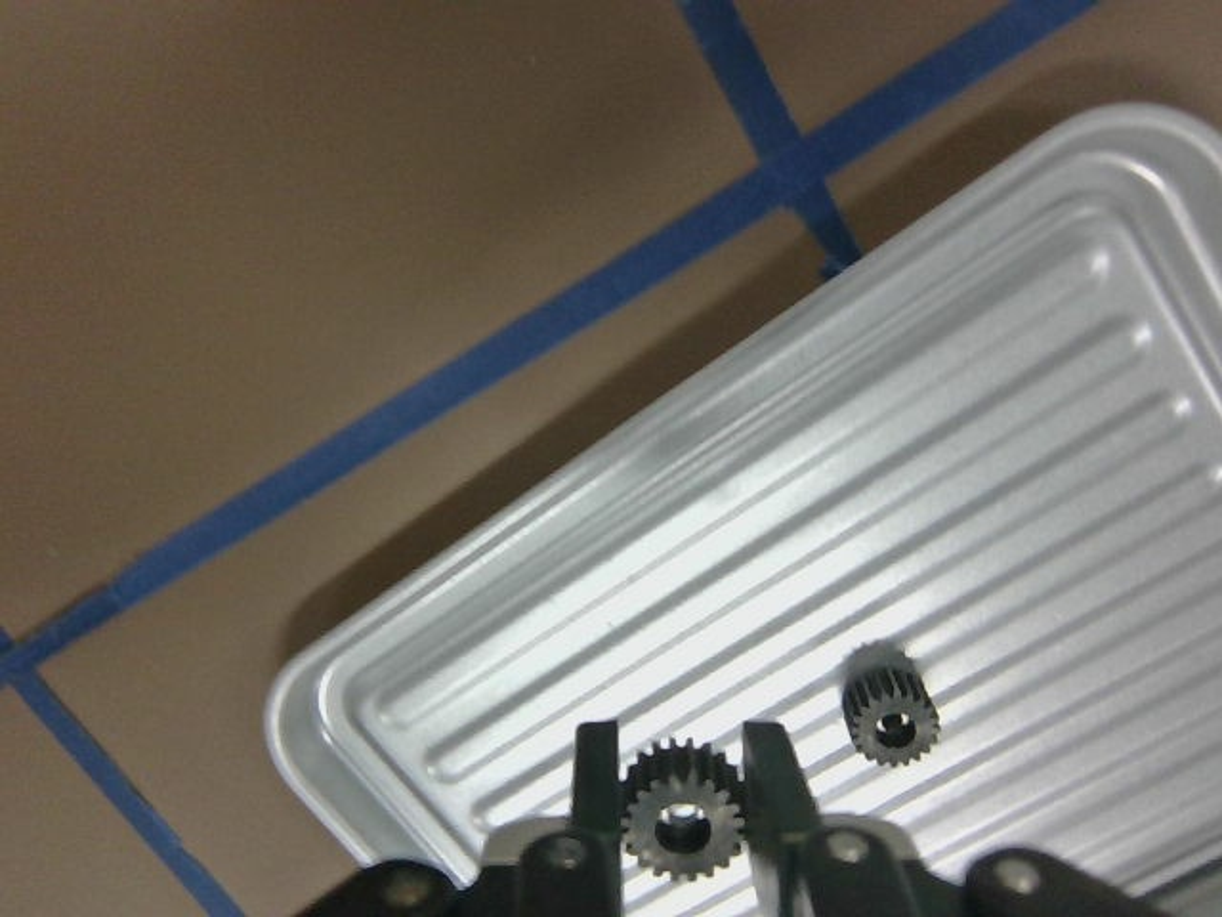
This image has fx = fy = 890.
The width across the small dark toothed bearing gear at (680, 788) works out to 17mm.
